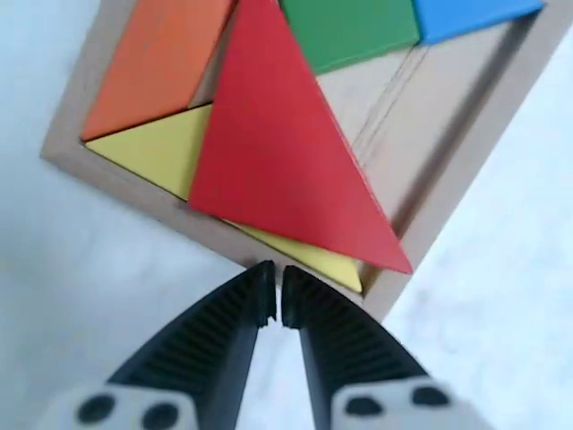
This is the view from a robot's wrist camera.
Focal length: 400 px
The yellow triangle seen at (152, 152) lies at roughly 0.129 meters from the camera.
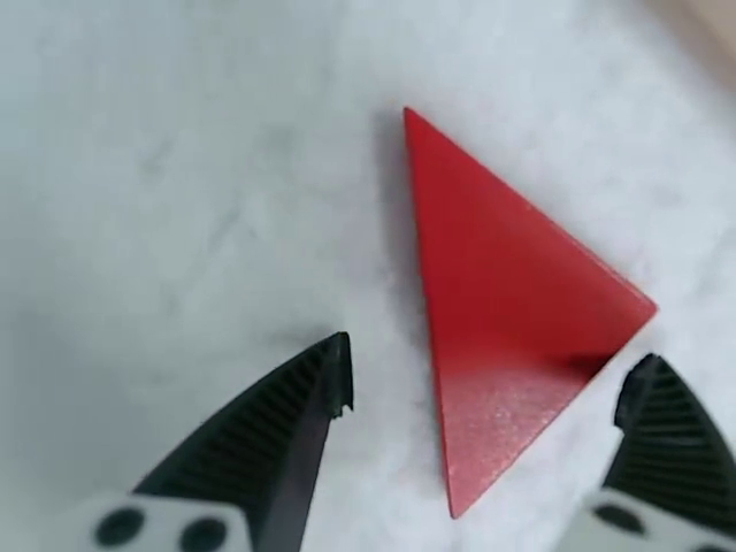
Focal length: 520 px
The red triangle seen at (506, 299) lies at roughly 0.116 meters from the camera.
